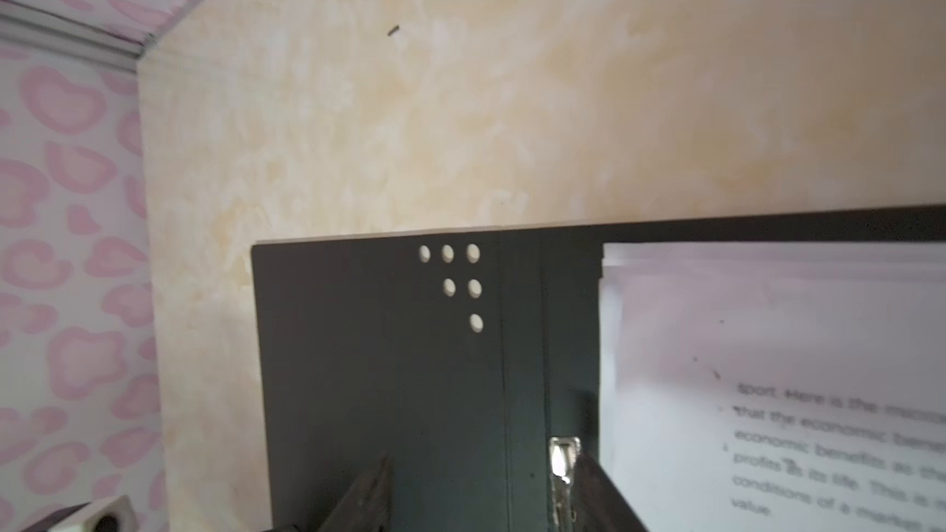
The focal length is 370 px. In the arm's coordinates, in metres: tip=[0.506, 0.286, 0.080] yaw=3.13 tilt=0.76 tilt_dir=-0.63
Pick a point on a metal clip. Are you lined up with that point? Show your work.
Metal clip: pixel (565, 446)
Spot straight below the gripper: (570, 395)
Offset right in the picture: about -0.003 m
Offset up in the picture: about -0.020 m
Picture right, in the arm's axes = (cos(yaw), sin(yaw)) = (cos(3.13), sin(3.13)) = (-1.000, 0.012)
Picture up, in the arm's axes = (-sin(yaw), cos(yaw)) = (-0.012, -1.000)
Move = offset right * picture right + offset up * picture up = -0.003 * (-1.000, 0.012) + (-0.020) * (-0.012, -1.000) = (0.003, 0.020) m
Goal = tip + move = (0.506, 0.286) + (0.003, 0.020) = (0.509, 0.306) m
Distance to move = sqrt(0.003^2 + 0.020^2) = 0.02022 m
Lined up (within 0.02 m)? 0.02022 >= 0.02, so no
